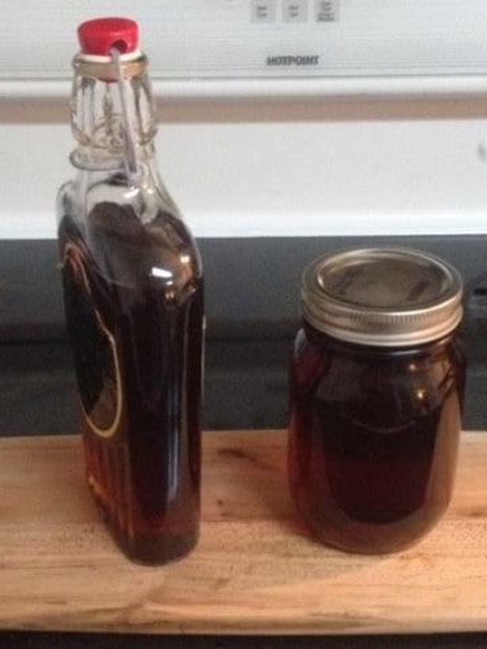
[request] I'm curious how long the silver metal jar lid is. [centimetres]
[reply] Roughly 7.1 cm.
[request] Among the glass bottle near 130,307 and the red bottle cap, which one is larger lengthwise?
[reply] The glass bottle.
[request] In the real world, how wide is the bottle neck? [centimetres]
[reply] Roughly 3.5 cm.
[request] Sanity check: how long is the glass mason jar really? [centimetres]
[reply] Roughly 13.7 cm.
